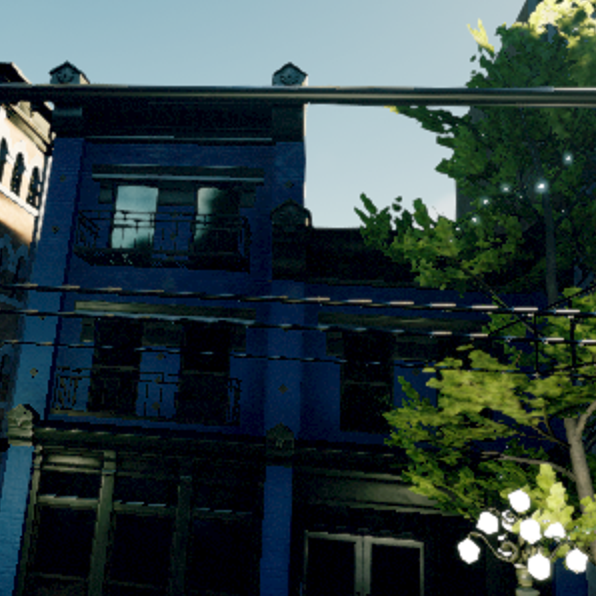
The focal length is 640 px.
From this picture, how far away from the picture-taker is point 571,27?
31.1ft

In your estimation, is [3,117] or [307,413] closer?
[307,413]

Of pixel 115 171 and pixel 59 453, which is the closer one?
pixel 59 453

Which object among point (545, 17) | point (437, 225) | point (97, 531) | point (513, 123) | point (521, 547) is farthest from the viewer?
point (97, 531)

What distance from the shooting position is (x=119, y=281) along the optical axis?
13.2 metres

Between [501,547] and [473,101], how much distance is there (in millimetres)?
8507

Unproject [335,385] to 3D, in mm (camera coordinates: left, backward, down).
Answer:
(-644, -12782, 1611)

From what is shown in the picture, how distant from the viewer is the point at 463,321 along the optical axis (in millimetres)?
12721

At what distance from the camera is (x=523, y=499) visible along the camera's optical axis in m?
8.55

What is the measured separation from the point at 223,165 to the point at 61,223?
145 inches

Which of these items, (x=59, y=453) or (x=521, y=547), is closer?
(x=521, y=547)

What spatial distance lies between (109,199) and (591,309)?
9.67 m

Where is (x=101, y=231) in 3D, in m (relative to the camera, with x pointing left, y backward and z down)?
(4.29, -13.37, -1.48)

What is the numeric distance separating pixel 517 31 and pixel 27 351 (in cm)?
1082

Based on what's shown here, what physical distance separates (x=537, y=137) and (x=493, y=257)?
336 cm

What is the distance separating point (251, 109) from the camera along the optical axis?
13328 millimetres

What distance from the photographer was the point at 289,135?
1330 centimetres

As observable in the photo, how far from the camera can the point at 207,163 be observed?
13.6 metres

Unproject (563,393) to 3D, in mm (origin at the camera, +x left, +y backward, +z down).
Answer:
(-3061, -8044, 1058)

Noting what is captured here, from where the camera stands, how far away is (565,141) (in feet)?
34.6

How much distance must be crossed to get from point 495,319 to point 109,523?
25.9 ft

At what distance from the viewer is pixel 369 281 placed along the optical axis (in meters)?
12.9

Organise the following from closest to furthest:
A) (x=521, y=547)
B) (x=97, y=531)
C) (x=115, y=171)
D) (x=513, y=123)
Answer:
1. (x=521, y=547)
2. (x=513, y=123)
3. (x=97, y=531)
4. (x=115, y=171)
